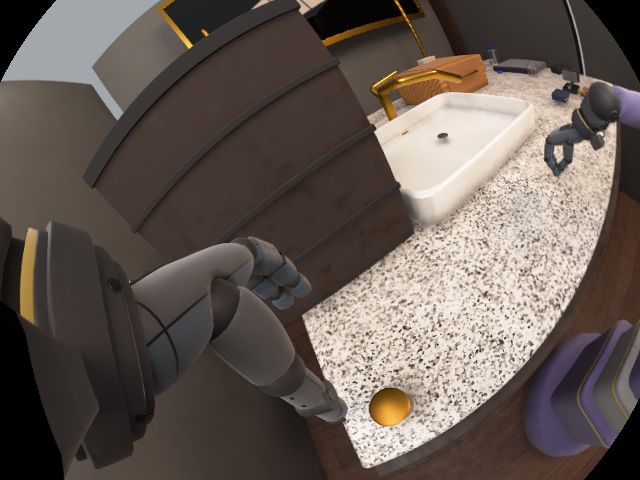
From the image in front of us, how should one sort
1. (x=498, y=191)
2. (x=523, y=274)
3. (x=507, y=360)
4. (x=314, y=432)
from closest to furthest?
(x=507, y=360) → (x=523, y=274) → (x=498, y=191) → (x=314, y=432)

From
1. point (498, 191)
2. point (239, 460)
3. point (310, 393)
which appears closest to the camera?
point (310, 393)

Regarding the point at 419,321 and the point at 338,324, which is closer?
the point at 419,321

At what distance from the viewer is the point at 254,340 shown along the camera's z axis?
0.211 ft

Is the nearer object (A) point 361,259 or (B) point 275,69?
(B) point 275,69

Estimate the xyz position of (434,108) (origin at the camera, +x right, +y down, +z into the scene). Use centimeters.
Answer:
(51.6, -59.2, 74.6)

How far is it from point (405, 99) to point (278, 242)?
1.214 m

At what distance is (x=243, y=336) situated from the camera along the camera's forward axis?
0.206 feet

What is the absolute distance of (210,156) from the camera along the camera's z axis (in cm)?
25.2

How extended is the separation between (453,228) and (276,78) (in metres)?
0.429

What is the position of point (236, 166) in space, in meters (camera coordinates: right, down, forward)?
(-0.116, -0.102, 0.272)

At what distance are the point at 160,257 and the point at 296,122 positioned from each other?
1.041 meters

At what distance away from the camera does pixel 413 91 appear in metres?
0.906

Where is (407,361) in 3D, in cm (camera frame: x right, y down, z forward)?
(14.0, 19.4, 28.6)

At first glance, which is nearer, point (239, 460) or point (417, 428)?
point (417, 428)

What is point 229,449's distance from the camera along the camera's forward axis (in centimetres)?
47.8

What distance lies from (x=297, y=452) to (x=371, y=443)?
924 millimetres

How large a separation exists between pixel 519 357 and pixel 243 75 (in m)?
0.548

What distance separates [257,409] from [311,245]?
93.9cm

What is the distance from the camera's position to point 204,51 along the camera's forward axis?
17.0 cm

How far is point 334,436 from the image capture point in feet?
2.728

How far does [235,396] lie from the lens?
0.737 metres

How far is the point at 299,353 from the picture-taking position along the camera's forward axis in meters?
1.346
